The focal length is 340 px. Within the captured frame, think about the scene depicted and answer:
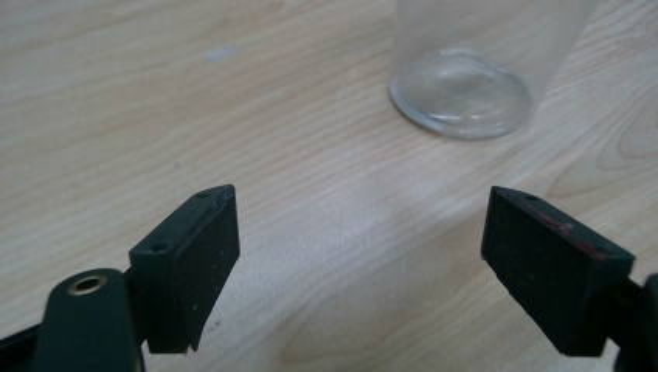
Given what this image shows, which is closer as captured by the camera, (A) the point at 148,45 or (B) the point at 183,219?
(B) the point at 183,219

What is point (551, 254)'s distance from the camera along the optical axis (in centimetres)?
7.1

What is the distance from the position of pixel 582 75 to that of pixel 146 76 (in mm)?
260

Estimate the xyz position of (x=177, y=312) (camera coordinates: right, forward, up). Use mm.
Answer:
(-30, 65, -25)

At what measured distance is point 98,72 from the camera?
0.707 feet

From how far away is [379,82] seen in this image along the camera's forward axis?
195mm

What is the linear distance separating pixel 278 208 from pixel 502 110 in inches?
5.02

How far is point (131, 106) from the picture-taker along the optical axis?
0.195 meters

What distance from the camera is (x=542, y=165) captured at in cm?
15.7

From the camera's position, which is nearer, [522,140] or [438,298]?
[438,298]

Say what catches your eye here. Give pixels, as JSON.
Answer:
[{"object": "glass", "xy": [463, 86]}]

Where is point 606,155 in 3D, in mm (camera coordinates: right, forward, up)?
(131, 158, 15)

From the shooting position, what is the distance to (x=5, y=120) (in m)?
0.194

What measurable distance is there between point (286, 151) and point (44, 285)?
11.6cm

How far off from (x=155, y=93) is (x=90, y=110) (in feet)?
0.123

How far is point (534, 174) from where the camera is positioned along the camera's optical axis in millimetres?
154

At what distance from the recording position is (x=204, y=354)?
118 mm

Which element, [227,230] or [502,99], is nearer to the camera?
[227,230]
